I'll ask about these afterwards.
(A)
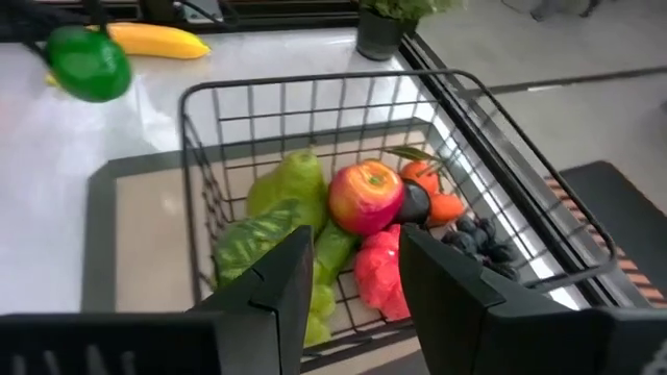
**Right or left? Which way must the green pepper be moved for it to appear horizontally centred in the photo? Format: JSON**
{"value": "right"}

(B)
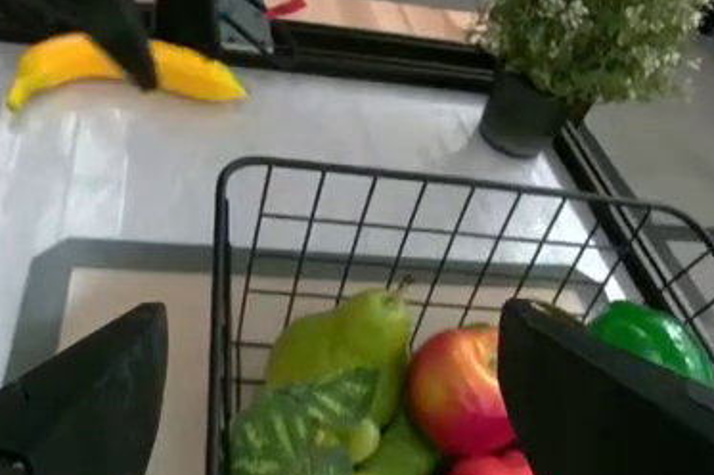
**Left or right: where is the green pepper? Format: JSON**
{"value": "right"}

